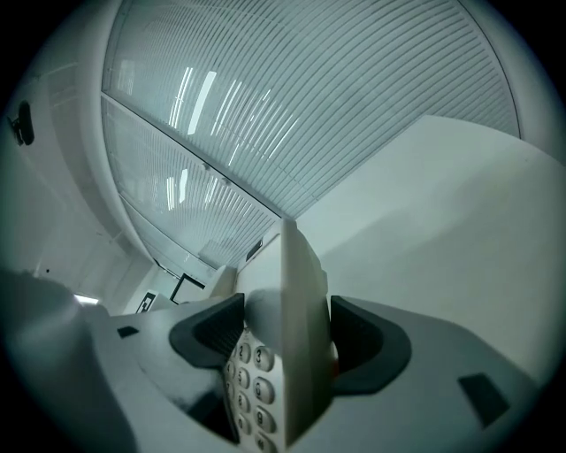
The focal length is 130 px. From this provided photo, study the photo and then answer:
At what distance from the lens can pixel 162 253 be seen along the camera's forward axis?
1715 millimetres

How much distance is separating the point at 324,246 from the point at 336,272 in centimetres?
8.5

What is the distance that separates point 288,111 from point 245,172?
267mm

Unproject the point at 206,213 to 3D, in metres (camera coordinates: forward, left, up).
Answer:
(0.699, 0.441, 0.073)

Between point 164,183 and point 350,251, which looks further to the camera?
point 164,183

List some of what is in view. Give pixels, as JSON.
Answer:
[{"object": "keypad", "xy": [251, 376]}]

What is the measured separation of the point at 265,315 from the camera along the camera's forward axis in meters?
0.086

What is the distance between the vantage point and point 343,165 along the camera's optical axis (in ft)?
1.245

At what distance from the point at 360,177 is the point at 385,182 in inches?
4.15

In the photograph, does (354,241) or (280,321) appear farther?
(354,241)

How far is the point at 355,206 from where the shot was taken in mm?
271

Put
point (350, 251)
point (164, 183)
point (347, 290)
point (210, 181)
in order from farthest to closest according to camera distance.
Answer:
point (164, 183)
point (210, 181)
point (350, 251)
point (347, 290)

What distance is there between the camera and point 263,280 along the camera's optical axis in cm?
10.3

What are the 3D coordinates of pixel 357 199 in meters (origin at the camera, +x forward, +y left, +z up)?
(0.281, -0.169, 0.062)

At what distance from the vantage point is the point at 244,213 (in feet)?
2.035

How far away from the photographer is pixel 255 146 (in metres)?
0.407

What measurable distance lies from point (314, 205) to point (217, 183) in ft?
1.373

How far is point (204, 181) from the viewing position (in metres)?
0.544
